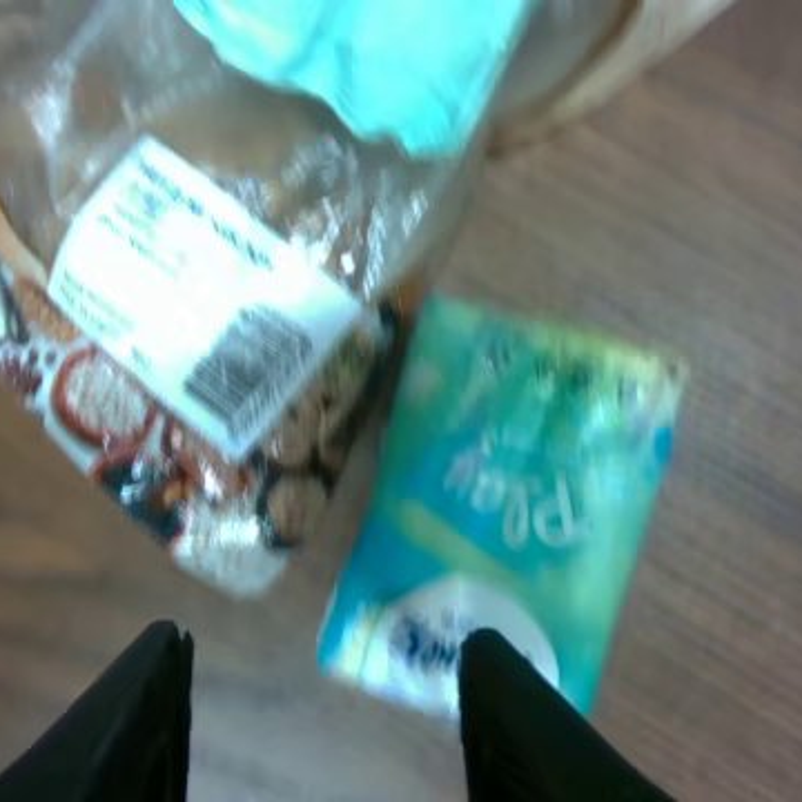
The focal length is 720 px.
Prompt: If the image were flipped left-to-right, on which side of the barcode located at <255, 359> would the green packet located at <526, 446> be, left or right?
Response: left

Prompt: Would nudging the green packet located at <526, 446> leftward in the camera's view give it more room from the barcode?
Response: no

